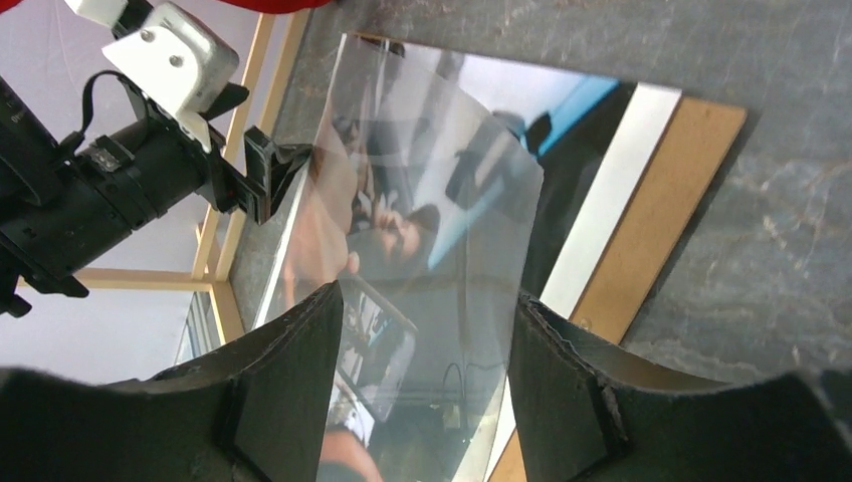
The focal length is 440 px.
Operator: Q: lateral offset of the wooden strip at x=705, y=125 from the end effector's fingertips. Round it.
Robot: right by 4in
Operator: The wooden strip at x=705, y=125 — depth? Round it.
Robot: 6in
